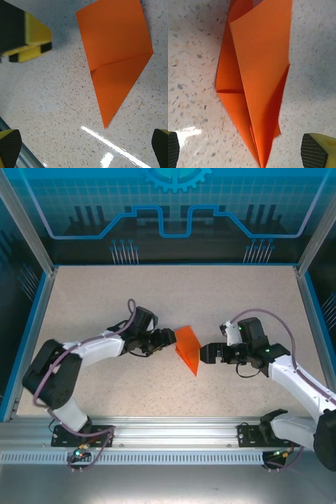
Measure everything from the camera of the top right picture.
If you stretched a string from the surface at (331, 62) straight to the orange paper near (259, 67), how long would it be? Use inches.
approx. 7.5 inches
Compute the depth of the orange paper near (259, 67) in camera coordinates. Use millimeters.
approx. 144 millimeters
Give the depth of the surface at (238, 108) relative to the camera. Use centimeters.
approx. 17.7 centimeters
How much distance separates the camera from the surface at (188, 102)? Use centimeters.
approx. 14.2 centimeters
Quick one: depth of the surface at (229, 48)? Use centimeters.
approx. 15.5 centimeters
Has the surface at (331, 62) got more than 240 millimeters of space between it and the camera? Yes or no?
yes
